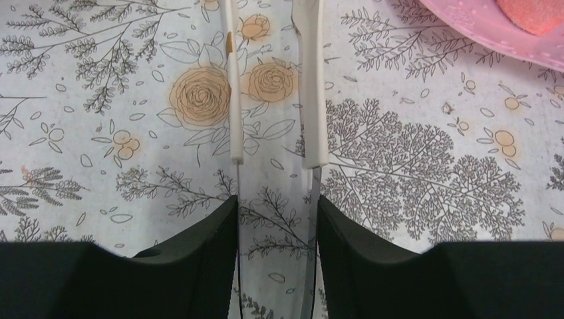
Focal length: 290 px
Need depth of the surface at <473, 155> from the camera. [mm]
Looks like 164 millimeters.
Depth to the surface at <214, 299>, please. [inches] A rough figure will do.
Looks like 3 inches.
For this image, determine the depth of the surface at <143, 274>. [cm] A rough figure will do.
Around 5 centimeters.
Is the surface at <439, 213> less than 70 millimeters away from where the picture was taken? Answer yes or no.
No
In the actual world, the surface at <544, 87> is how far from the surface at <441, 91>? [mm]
Straight line: 66 millimeters.
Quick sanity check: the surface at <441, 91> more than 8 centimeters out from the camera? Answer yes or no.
Yes
